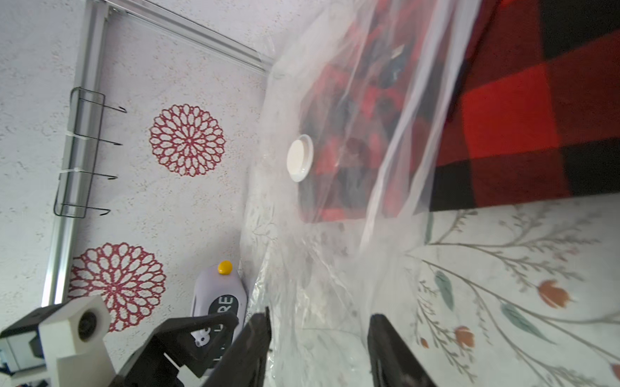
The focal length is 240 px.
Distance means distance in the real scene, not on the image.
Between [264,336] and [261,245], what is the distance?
16.89 inches

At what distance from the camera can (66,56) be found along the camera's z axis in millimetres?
501

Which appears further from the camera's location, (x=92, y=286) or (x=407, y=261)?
(x=92, y=286)

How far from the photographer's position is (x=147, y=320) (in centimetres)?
62.3

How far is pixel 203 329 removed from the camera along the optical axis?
0.805 feet

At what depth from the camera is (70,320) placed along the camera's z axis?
0.161 metres

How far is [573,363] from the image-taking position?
0.102 meters

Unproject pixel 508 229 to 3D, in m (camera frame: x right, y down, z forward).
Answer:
(0.114, 0.019, 0.130)

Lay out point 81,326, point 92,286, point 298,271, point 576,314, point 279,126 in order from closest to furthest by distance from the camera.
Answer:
point 576,314
point 81,326
point 298,271
point 279,126
point 92,286

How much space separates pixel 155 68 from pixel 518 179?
0.711m

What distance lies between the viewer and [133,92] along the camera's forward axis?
1.834 ft

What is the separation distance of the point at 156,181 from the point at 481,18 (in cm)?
67.3

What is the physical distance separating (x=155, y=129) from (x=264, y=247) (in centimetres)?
38.9

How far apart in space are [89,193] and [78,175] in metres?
0.045

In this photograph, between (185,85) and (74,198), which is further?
(185,85)

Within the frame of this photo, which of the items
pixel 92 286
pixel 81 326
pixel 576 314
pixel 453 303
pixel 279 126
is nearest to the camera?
pixel 576 314

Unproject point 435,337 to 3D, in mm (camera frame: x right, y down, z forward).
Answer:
(86, 92, 158)

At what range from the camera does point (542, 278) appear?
0.376 feet

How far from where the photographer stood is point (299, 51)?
1.523 ft

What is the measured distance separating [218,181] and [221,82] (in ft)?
0.822

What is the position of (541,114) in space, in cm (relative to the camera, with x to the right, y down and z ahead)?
(10.9, -3.4, 10.7)

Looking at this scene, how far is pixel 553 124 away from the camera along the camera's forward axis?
0.339 ft

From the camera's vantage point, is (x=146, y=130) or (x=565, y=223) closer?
(x=565, y=223)
